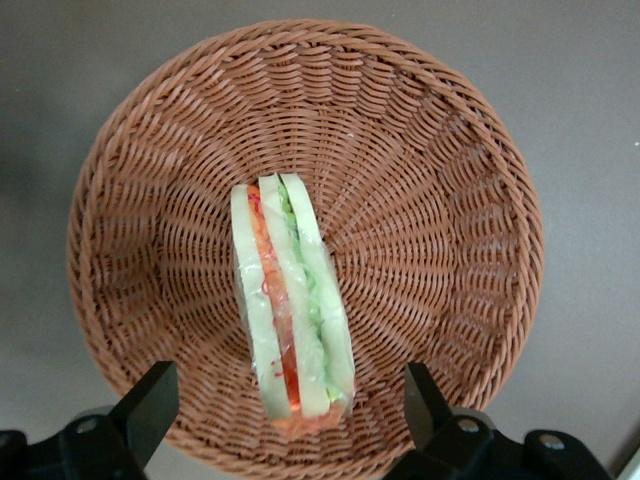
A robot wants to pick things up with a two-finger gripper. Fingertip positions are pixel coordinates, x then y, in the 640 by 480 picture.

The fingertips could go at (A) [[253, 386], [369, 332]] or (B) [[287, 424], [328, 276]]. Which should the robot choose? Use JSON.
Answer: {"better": "A", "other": "slips"}

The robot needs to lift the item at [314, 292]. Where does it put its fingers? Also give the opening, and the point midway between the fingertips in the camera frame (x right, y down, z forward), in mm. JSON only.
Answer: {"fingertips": [[251, 366], [359, 327]], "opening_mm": 60, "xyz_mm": [-9, 52, 200]}

